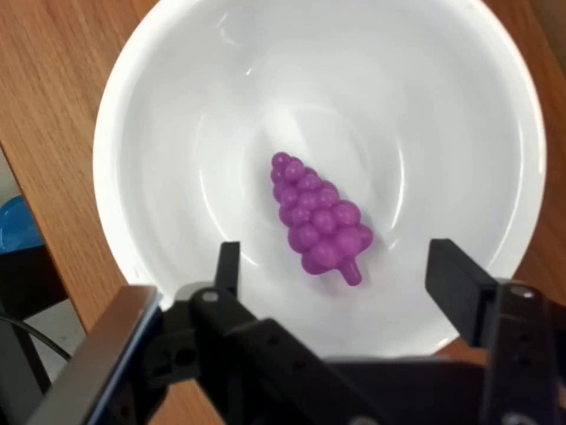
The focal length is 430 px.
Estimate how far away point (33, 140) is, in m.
0.280
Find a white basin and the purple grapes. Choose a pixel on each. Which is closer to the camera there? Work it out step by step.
White basin: pixel (123, 176), depth ≈ 21.0 cm
Purple grapes: pixel (323, 219), depth ≈ 23.7 cm
Compare the depths: 21.0 < 23.7
Closer to the camera: white basin
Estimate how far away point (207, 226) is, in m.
0.255
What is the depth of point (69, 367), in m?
0.091
